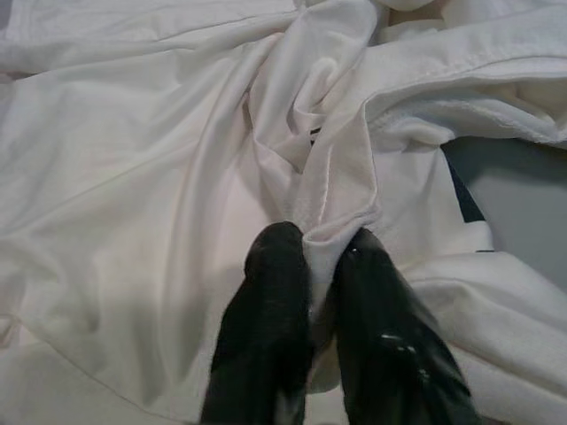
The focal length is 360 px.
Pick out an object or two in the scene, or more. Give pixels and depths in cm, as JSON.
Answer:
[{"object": "white shirt", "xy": [337, 189], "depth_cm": 10.0}]

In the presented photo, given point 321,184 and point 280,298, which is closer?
point 280,298

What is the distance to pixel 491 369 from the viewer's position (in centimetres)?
9.2

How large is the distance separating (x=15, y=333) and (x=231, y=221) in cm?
9.6

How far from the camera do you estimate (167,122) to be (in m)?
0.21

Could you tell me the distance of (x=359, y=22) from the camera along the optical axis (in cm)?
21.0

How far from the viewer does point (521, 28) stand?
5.57 inches

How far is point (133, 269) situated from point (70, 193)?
0.06 meters

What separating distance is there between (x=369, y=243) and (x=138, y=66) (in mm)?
225

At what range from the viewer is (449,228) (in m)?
0.14

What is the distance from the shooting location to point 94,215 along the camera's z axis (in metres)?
0.17

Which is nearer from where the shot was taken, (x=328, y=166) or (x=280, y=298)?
(x=280, y=298)

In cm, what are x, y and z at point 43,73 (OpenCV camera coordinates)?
(-16.5, -9.7, 24.2)

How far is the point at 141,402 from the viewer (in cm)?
13.1

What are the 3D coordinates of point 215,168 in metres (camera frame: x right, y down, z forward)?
(-0.036, -0.024, 0.181)

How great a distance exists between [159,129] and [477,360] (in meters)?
0.19

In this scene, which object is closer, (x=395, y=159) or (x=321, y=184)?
(x=321, y=184)

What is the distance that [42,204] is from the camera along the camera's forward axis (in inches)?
7.05
